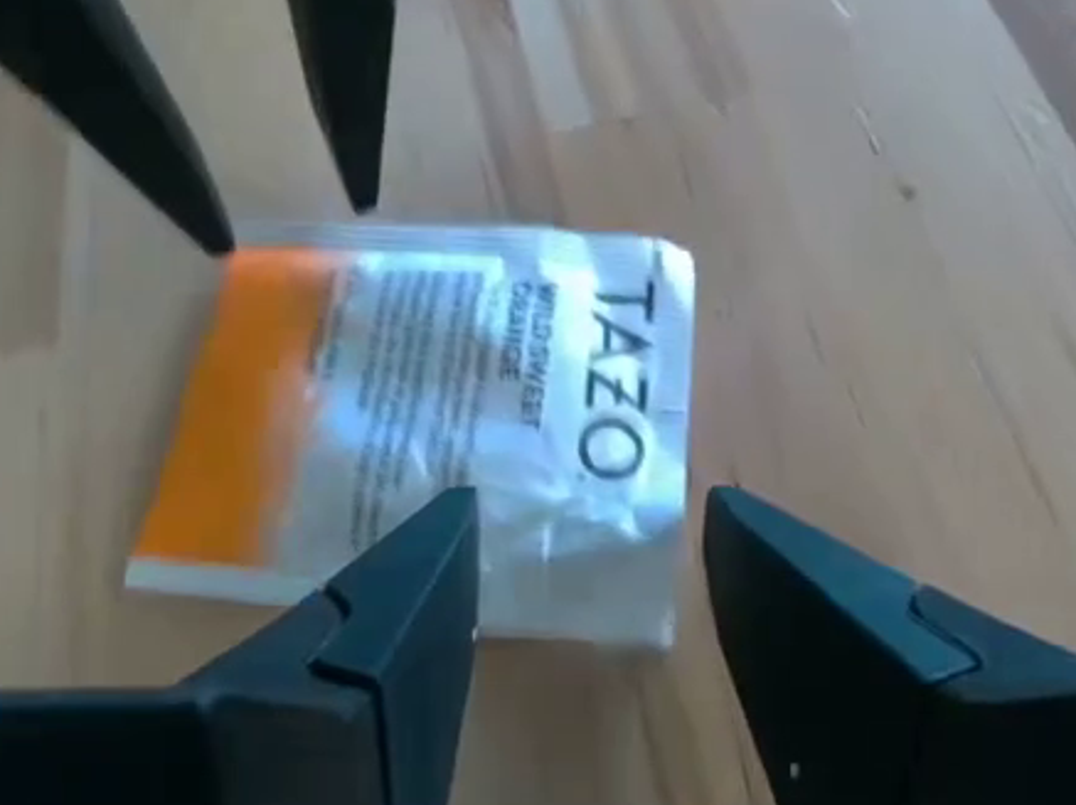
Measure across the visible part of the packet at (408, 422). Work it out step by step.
Real size: about 8.1 cm
Edges: (184, 405), (685, 445)
Size in the image = sqrt((685 - 184)^2 + (445 - 405)^2) = 503 px
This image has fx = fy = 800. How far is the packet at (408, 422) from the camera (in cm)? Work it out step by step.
Depth = focal length * real size / size in the image = 800 * 8.1 / 503 = 12.9 cm
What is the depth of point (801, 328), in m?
0.13
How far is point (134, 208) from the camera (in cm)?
15.1
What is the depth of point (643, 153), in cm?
14.5
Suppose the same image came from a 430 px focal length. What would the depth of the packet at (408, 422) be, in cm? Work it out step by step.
Depth = focal length * real size / size in the image = 430 * 8.1 / 503 = 6.9 cm
